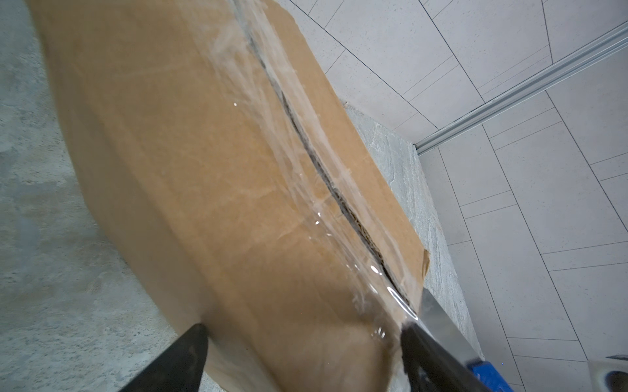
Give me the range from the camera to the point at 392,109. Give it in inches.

23.3

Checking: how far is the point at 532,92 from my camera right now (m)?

0.558

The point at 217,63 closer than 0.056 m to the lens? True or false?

false

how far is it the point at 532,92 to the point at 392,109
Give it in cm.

34.8

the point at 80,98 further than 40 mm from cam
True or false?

true

